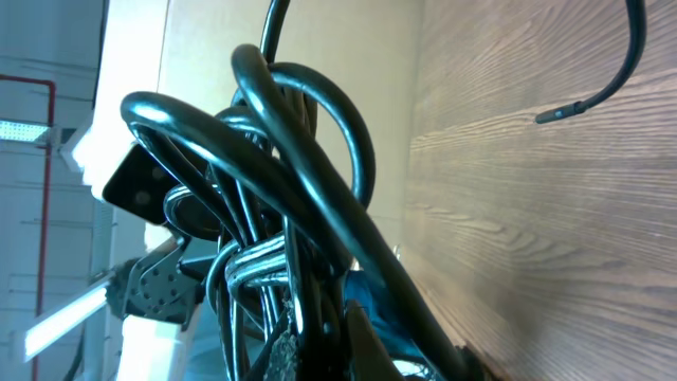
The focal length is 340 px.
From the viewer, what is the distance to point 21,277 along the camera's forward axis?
2.68 meters

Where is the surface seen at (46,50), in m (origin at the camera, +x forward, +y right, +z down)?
(2.497, -2.120, -1.014)

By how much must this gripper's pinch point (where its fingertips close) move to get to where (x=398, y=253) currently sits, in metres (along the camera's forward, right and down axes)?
(0.844, 0.172, 0.142)

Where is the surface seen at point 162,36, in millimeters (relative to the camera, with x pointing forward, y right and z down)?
(864, -438, -385)

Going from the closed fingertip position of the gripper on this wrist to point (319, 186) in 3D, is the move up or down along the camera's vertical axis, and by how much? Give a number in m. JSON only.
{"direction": "up", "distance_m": 0.035}

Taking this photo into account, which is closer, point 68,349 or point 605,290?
point 605,290

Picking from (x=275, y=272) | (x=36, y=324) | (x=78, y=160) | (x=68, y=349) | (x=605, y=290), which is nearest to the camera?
(x=275, y=272)

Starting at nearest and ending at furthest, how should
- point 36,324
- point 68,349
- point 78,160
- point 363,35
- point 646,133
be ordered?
point 646,133 → point 363,35 → point 36,324 → point 78,160 → point 68,349

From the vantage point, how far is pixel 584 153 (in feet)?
1.16

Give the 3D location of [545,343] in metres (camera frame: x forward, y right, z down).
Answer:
(0.384, 0.237, 0.175)

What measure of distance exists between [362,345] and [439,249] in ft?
2.17

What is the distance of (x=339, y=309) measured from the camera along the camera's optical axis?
0.276ft

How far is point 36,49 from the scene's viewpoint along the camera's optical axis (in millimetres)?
2488

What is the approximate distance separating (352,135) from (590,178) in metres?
0.36

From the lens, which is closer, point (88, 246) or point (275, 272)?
point (275, 272)

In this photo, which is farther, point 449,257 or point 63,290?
point 63,290

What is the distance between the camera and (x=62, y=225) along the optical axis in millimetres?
2725

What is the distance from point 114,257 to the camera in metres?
3.08

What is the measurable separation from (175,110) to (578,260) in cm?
40.6

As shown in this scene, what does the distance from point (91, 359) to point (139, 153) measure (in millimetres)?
3657

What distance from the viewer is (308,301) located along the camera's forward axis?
8.0 centimetres

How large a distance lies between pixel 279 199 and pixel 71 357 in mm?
3689

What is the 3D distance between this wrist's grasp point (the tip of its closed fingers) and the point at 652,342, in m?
0.32

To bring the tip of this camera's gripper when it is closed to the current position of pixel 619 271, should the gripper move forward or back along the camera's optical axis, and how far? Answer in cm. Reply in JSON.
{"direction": "forward", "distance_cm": 21.0}

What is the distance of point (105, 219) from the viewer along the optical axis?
2907 mm

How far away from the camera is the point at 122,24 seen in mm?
849

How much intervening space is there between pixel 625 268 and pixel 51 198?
11.329ft
